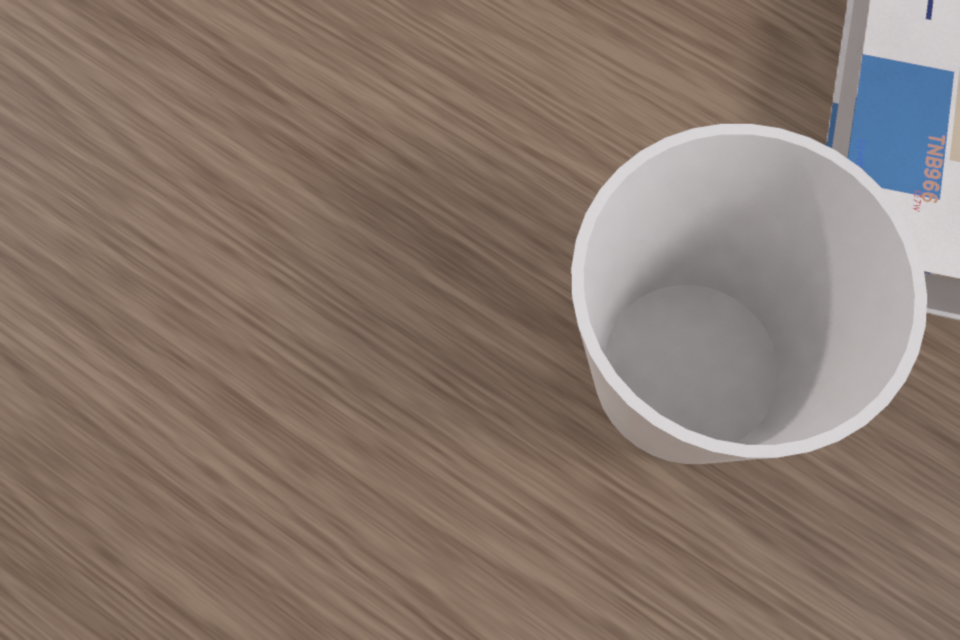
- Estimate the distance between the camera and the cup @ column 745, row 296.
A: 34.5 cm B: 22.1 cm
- A
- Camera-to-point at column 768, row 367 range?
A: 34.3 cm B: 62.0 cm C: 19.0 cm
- A
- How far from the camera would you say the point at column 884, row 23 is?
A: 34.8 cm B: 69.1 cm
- A
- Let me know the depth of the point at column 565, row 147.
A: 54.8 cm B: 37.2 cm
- B
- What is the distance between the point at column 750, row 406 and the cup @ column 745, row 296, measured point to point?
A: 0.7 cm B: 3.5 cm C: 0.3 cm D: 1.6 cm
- B
